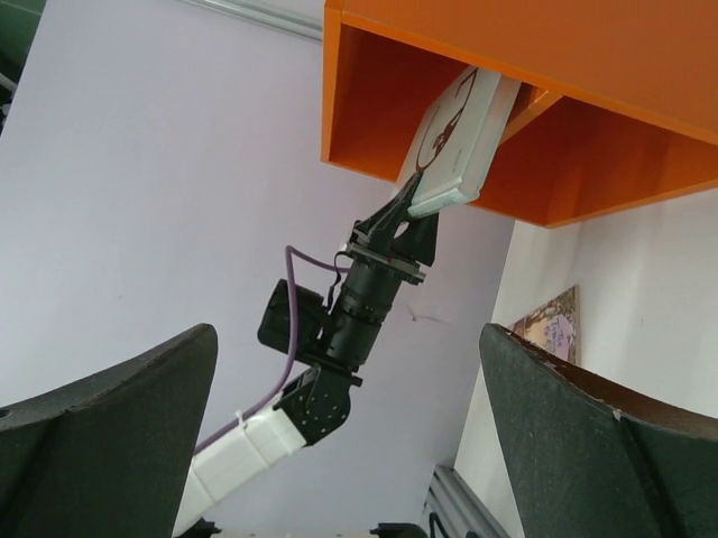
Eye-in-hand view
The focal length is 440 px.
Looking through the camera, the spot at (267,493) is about 79 cm away.
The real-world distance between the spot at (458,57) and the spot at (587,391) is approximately 26 cm.
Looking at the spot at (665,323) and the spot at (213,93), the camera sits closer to the spot at (665,323).
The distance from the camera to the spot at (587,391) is 9 cm.
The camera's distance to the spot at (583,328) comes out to 50 cm.
